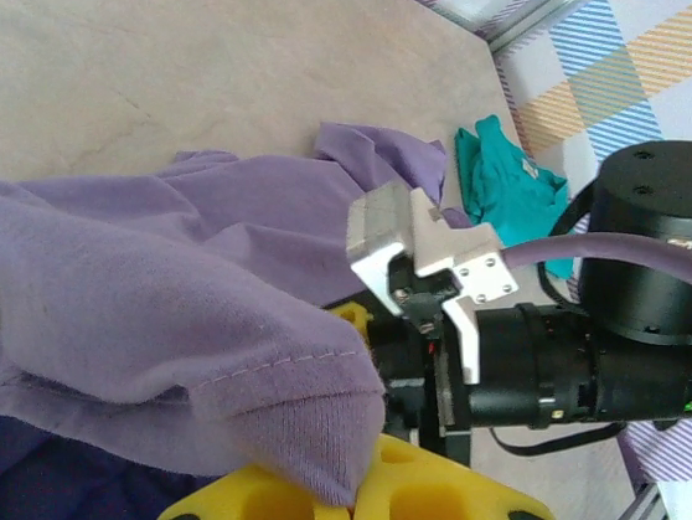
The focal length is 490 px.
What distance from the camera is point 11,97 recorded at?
0.271 meters

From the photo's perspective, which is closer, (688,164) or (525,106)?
(688,164)

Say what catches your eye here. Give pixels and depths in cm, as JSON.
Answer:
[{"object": "teal t-shirt", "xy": [504, 181], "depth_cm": 56.8}]

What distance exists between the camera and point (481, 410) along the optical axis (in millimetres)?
211

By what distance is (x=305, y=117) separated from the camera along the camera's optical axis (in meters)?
0.432

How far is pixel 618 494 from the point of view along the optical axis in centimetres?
60.0

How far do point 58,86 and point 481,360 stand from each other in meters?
0.285

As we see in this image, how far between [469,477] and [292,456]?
0.087 feet

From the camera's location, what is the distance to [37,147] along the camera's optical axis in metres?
0.272

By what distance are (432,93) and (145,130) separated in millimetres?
390

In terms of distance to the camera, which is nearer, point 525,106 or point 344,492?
point 344,492

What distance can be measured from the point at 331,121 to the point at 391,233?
31.0cm

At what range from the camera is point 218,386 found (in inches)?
2.96

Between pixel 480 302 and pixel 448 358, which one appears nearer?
pixel 480 302

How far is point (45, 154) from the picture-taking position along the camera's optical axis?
273 millimetres

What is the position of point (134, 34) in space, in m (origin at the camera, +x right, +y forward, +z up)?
(-0.146, 0.340, 0.156)

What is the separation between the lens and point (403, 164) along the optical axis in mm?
451

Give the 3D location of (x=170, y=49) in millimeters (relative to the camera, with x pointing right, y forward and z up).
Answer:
(-127, 356, 153)
